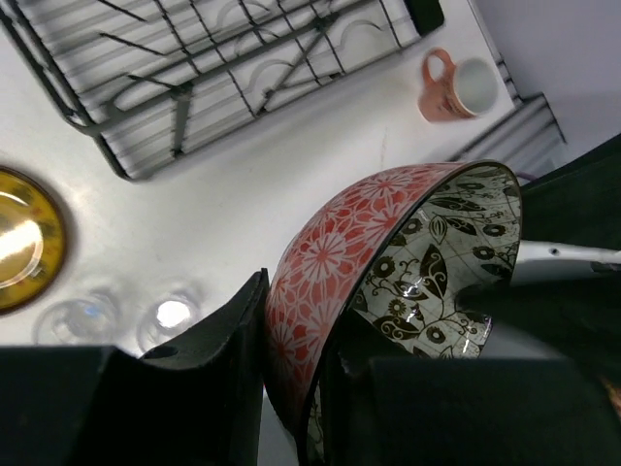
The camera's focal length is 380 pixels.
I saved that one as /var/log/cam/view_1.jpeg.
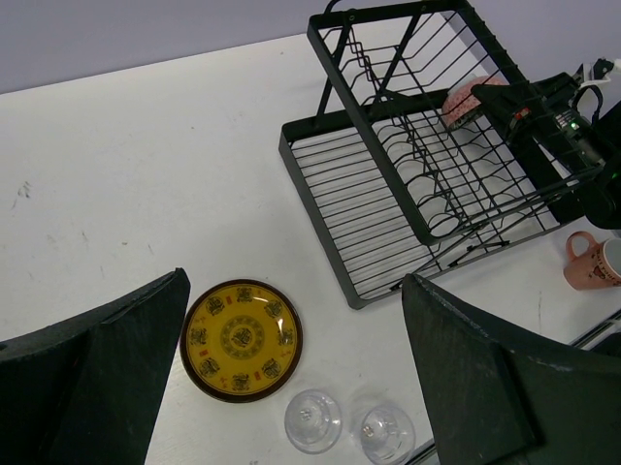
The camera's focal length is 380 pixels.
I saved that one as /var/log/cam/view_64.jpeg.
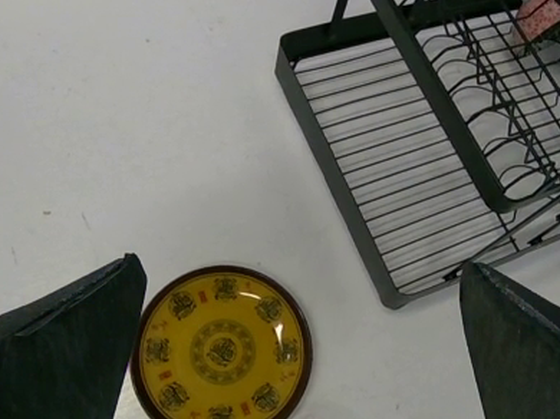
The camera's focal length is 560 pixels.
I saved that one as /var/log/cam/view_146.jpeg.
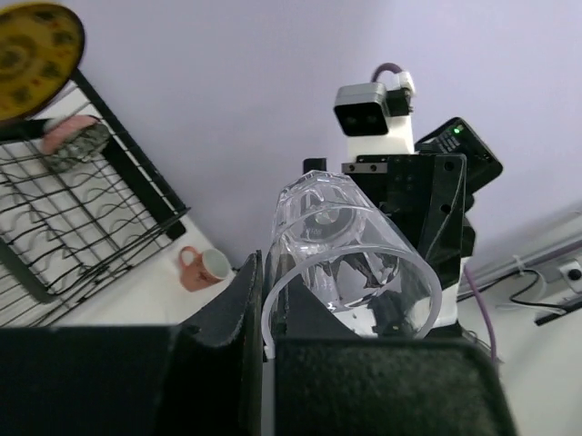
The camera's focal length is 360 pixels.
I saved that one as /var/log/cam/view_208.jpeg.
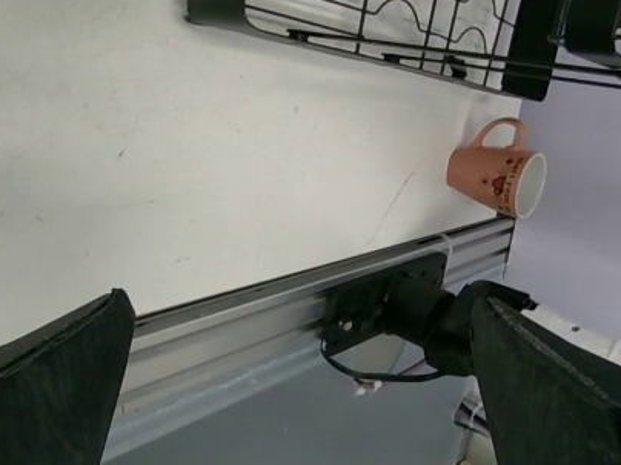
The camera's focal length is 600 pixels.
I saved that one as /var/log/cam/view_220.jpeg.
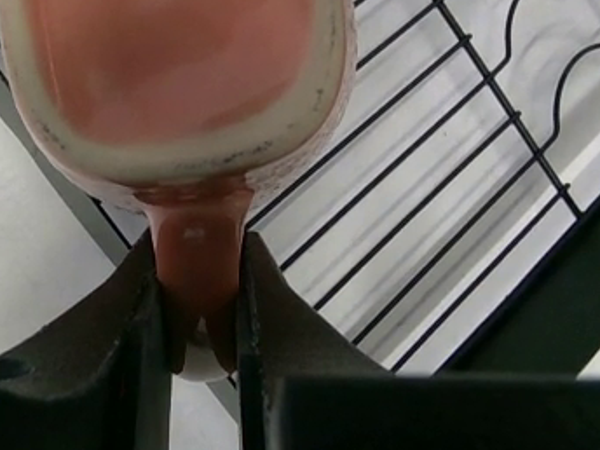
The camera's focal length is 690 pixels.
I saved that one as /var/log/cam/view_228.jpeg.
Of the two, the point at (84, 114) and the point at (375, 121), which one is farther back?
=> The point at (375, 121) is deeper.
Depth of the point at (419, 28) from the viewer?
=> Maybe 25.4 centimeters.
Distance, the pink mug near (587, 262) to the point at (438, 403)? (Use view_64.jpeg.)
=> The distance is about 59.9 centimeters.
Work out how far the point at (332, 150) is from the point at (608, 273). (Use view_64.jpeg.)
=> ~44.4 centimeters
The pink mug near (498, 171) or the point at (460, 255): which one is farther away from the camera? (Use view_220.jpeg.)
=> That's the point at (460, 255).
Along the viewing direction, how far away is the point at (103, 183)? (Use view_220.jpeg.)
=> It's about 35.5 centimeters away.
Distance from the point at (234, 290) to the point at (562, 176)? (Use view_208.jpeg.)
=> Roughly 80.0 centimeters.
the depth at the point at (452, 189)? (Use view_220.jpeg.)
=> 67.5 centimeters from the camera.
